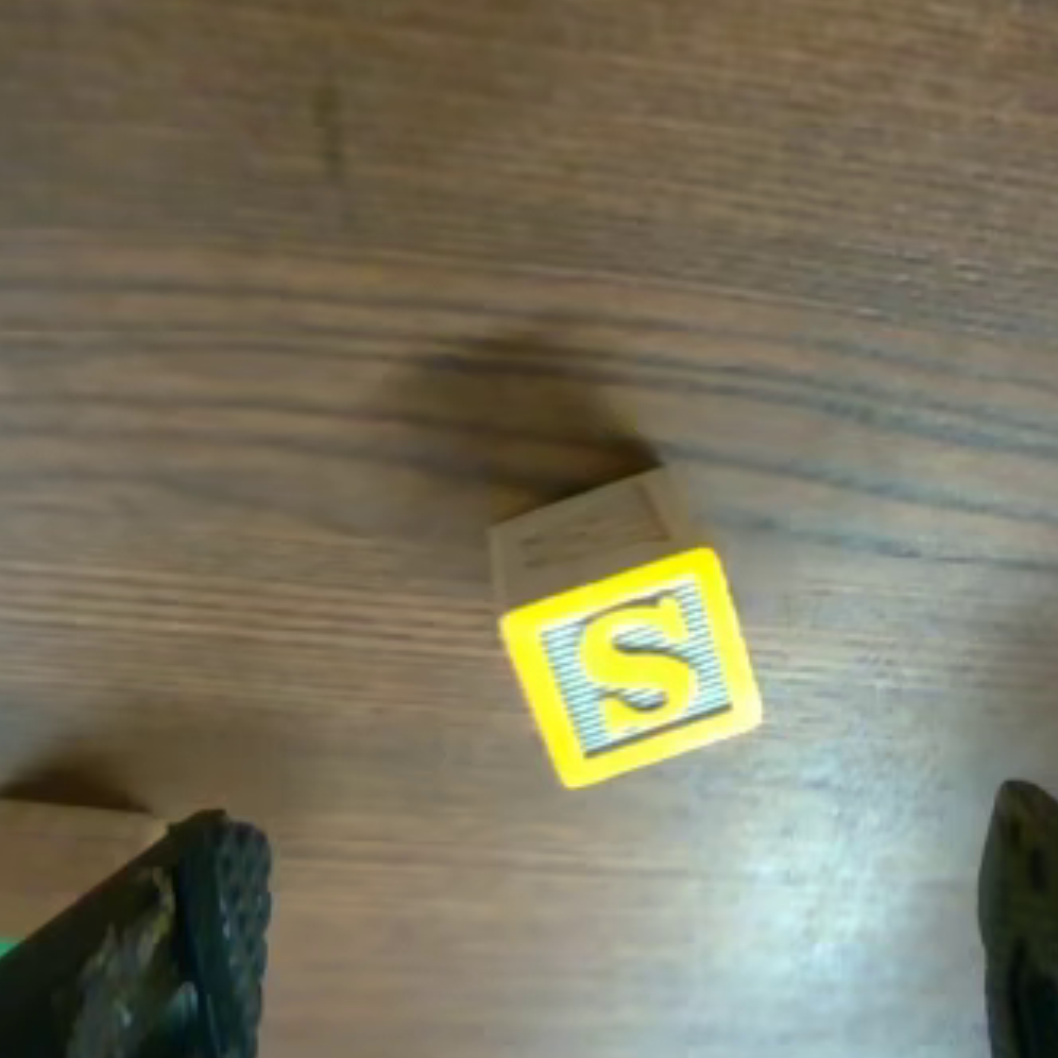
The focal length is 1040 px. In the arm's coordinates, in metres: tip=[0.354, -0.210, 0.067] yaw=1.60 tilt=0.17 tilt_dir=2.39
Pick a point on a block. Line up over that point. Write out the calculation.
Block: at (610, 578)
Where the gripper would land: (539, 642)
Error right in the picture ~ 0.010 m
Error up in the picture ~ 0.009 m
Picture right, in the arm's axes = (cos(yaw), sin(yaw)) = (cos(1.60), sin(1.60)) = (-0.029, 1.000)
Picture up, in the arm's axes = (-sin(yaw), cos(yaw)) = (-1.000, -0.029)
Move = error right * picture right + error up * picture up = 0.010 * (-0.029, 1.000) + 0.009 * (-1.000, -0.029) = (-0.009, 0.010) m
New position = tip + move = (0.354, -0.210) + (-0.009, 0.010) = (0.345, -0.200) m
Length of the move = sqrt((-0.009)**2 + 0.010**2) = 0.013 m
Lined up before moving (within 0.02 m)? 0.013 < 0.02, so yes
